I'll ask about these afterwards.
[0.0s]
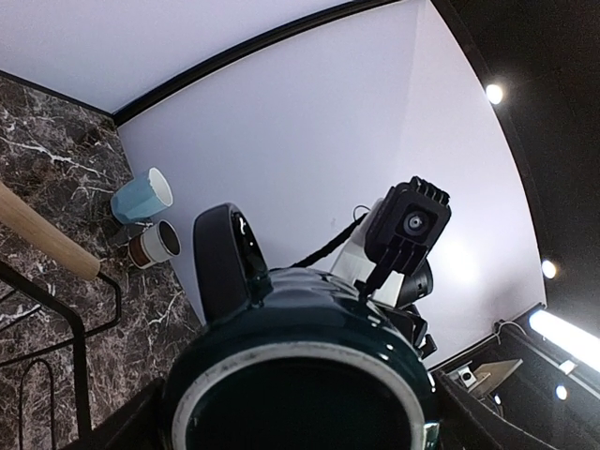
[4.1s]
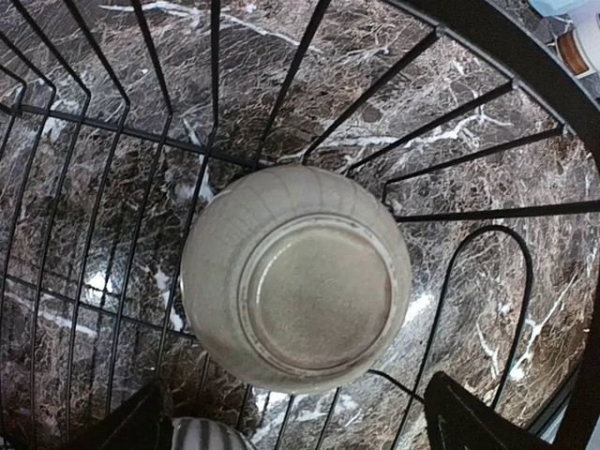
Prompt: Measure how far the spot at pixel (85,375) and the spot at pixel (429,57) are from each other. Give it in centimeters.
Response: 35.0

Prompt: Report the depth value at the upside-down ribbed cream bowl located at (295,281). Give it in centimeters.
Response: 10.8

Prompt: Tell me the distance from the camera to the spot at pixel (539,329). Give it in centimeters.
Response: 25.0

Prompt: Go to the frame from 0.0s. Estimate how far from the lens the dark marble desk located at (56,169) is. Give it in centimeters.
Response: 43.4

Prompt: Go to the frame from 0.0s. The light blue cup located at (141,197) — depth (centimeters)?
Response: 54.4

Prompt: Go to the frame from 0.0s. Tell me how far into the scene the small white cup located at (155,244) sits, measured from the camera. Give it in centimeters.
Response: 55.8

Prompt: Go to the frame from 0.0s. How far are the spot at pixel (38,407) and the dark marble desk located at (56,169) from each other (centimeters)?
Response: 37.3

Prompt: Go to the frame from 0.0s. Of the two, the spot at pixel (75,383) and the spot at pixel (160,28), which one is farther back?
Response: spot at pixel (160,28)

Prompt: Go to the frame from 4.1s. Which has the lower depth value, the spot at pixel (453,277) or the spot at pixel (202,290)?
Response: spot at pixel (202,290)

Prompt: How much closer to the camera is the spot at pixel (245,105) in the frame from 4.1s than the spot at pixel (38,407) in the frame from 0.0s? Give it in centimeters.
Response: 4.2

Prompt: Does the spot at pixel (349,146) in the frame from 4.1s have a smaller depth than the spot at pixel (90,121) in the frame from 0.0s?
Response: yes

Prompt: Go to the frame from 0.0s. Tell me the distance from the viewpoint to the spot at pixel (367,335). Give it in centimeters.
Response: 6.9

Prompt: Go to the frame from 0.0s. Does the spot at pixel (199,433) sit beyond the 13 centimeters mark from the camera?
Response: no

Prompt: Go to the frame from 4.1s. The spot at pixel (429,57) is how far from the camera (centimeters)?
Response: 22.8

